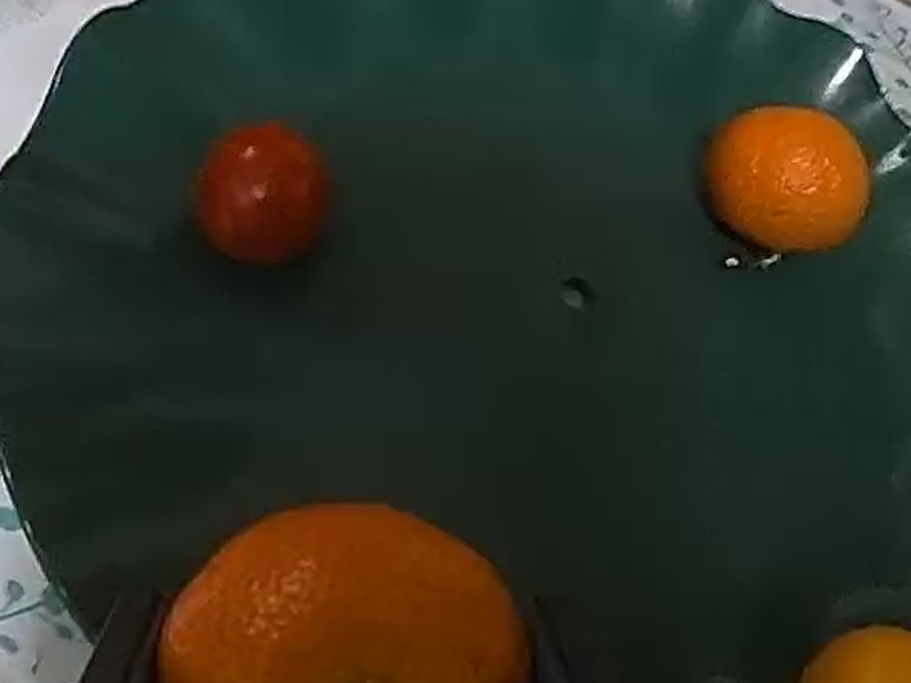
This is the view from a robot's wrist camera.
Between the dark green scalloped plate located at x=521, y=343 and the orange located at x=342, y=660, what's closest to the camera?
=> Pretty sure it's the orange.
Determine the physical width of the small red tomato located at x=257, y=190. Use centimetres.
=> Roughly 2.6 centimetres.
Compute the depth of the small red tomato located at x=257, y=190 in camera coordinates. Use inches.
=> Its depth is about 7.0 inches.
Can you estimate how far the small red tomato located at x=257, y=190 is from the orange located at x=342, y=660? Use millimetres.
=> Around 107 millimetres.
